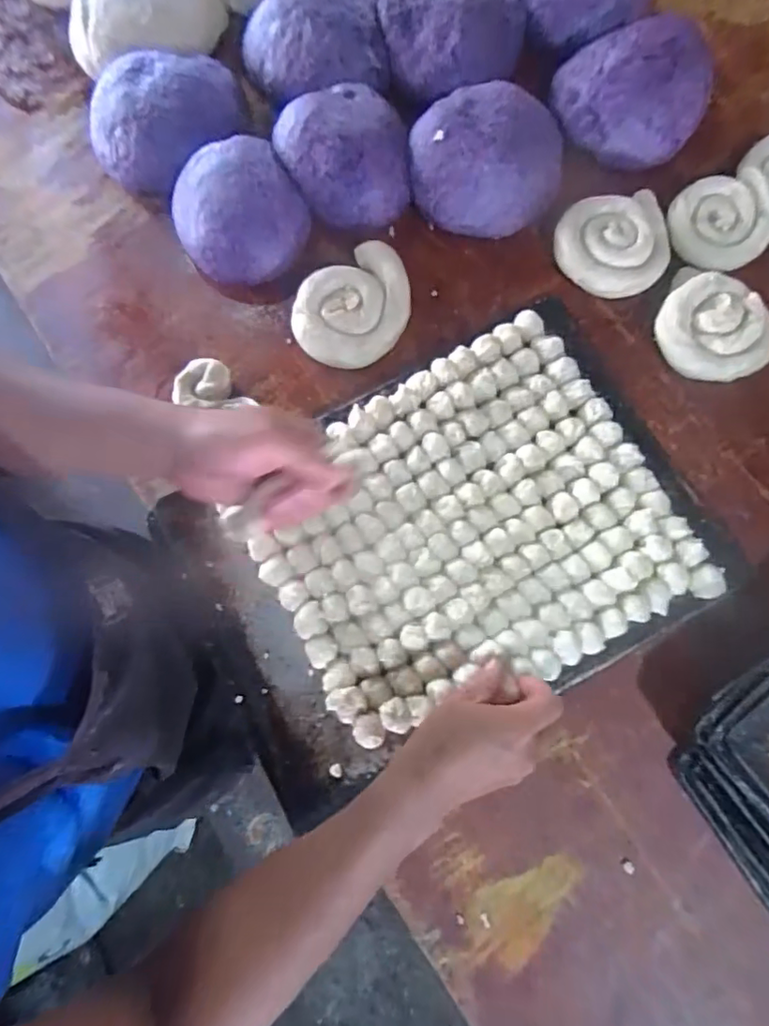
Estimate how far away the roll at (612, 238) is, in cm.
56.0
